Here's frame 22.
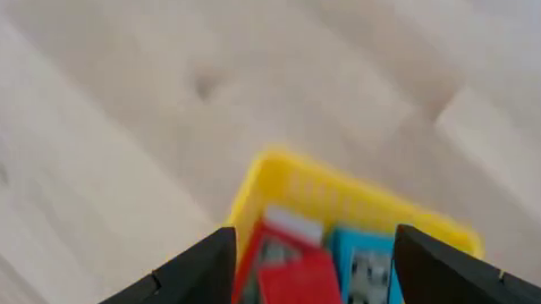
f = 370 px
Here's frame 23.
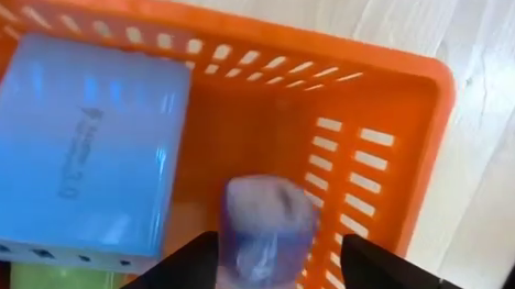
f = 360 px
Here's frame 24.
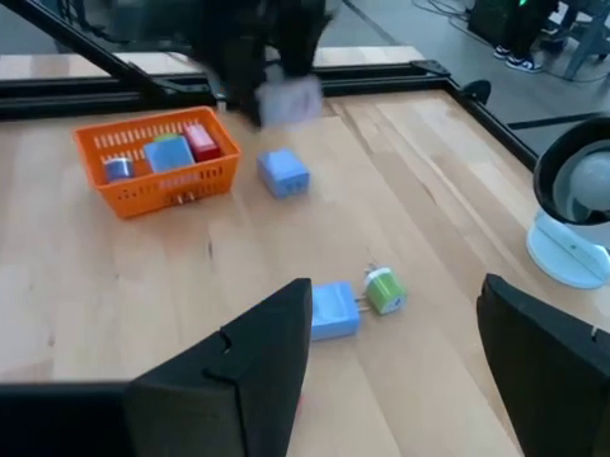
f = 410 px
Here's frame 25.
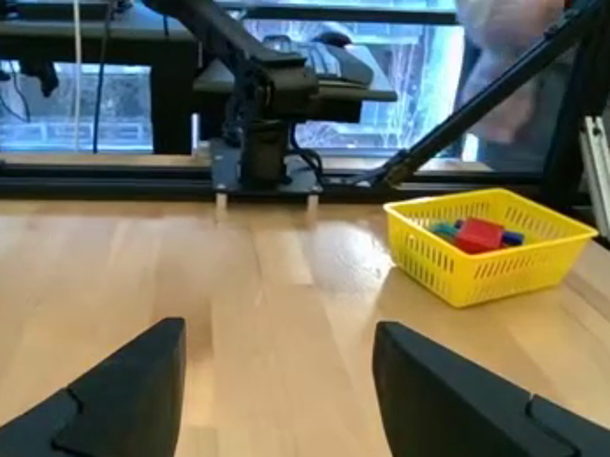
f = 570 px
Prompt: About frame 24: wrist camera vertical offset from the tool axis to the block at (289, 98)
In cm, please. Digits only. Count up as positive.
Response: 3.6

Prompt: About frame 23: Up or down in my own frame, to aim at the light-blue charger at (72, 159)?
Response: up

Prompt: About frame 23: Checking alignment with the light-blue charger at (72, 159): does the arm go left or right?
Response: left

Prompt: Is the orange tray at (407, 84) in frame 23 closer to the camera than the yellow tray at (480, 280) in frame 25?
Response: yes

